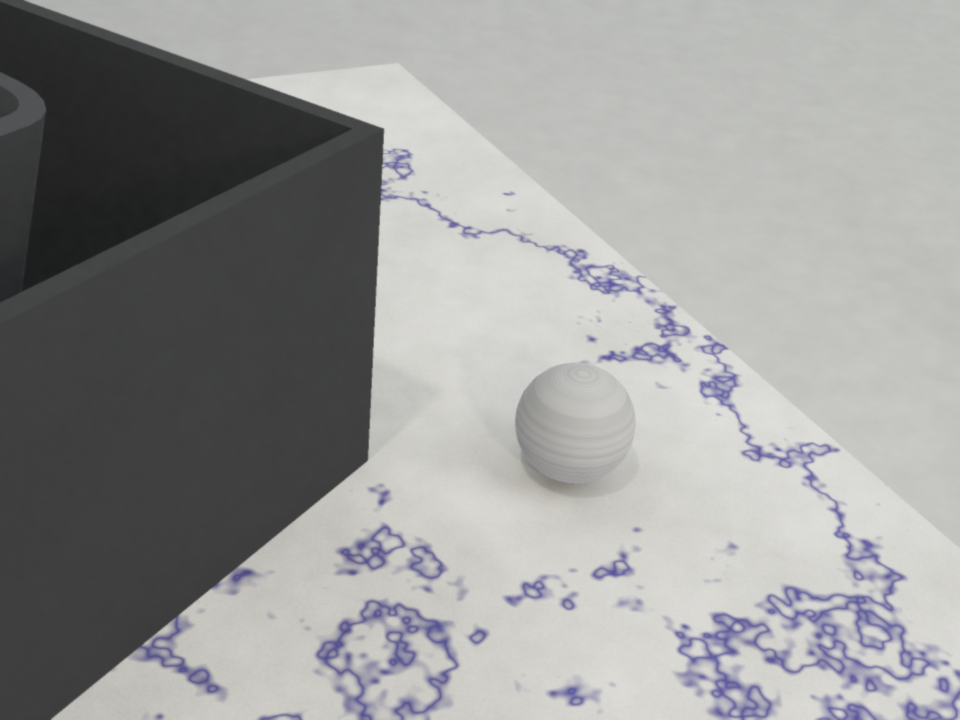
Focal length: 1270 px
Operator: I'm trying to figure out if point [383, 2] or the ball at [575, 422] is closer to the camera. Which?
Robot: The ball at [575, 422] is nearer the lens.
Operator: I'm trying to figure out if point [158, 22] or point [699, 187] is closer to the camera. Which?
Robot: Point [699, 187] is nearer the lens.
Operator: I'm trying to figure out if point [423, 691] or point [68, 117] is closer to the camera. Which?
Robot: Point [423, 691] is nearer the lens.
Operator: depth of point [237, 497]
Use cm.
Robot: Depth: 36.4 centimetres.
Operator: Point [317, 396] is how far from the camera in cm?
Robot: About 38.1 centimetres.
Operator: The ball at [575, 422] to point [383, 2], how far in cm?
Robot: About 297.2 centimetres, straight-line.
